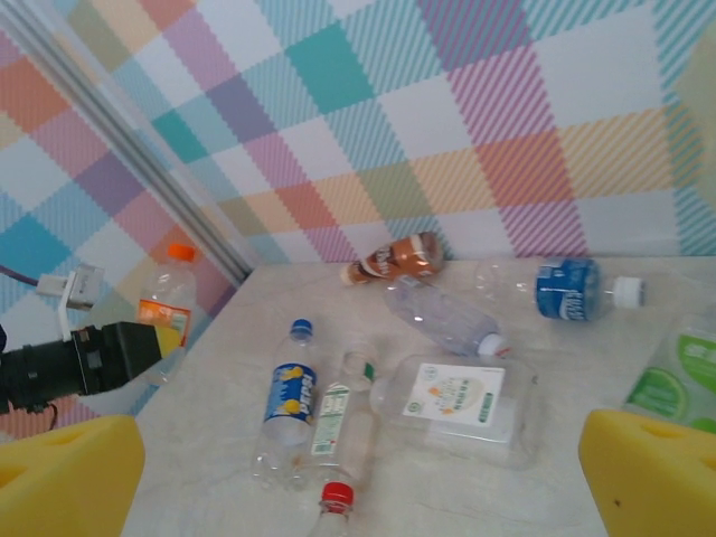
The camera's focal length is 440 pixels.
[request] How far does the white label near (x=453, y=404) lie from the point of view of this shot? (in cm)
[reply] approx. 40.0 centimeters
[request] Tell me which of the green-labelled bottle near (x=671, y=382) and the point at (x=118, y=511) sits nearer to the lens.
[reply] the point at (x=118, y=511)
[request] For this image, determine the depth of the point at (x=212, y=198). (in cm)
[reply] approx. 82.4 centimeters
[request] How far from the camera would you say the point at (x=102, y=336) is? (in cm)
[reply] approx. 42.1 centimeters
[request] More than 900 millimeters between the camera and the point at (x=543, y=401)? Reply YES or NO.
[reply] NO
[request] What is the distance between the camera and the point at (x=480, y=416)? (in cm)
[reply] approx. 37.7 centimeters
